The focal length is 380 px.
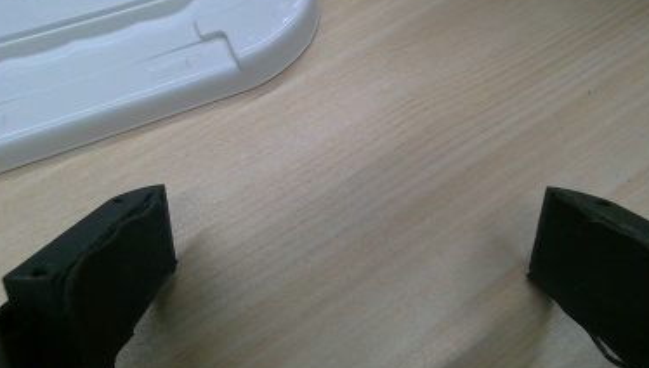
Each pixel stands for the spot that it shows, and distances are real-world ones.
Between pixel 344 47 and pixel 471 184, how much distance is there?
0.206 feet

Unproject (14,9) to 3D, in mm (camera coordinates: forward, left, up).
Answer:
(118, 101, 57)

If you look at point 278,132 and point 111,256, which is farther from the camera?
point 278,132

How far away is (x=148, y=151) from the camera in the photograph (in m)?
0.111

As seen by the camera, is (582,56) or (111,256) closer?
(111,256)

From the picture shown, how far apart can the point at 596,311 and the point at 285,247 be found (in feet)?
0.222

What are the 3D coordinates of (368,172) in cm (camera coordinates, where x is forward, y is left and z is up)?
(10.9, -1.3, 0.3)

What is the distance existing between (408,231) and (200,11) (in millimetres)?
99

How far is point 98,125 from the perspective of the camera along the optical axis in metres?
0.108

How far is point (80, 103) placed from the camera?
0.350 ft

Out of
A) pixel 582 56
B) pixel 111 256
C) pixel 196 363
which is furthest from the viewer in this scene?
pixel 582 56

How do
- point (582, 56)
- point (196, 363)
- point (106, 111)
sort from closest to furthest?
1. point (196, 363)
2. point (106, 111)
3. point (582, 56)

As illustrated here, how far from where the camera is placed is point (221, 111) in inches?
4.61

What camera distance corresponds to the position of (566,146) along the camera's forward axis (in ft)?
0.374

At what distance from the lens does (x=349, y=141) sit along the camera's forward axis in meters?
0.113

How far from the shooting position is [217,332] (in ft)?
0.293

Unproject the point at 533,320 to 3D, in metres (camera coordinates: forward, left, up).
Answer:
(0.092, -0.051, -0.033)

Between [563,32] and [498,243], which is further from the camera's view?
[563,32]

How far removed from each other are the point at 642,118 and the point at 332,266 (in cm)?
10.8

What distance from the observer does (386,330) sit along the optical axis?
0.296 feet

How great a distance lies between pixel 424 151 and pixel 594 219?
0.049m

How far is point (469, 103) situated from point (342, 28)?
0.051 m

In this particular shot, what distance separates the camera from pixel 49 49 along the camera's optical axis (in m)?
0.117
